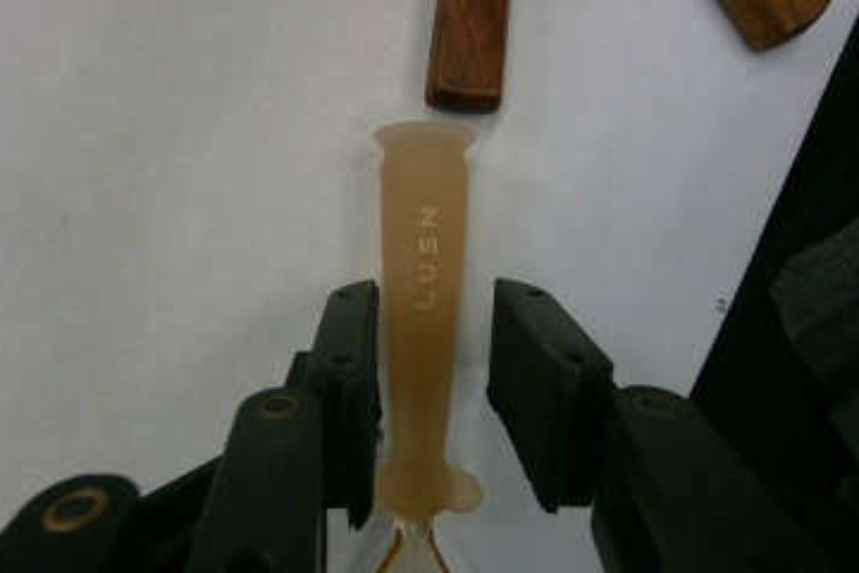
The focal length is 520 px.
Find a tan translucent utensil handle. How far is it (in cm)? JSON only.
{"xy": [423, 204], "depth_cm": 10.2}
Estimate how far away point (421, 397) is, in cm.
10.4
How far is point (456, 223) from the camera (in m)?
0.10
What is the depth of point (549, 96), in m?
0.12
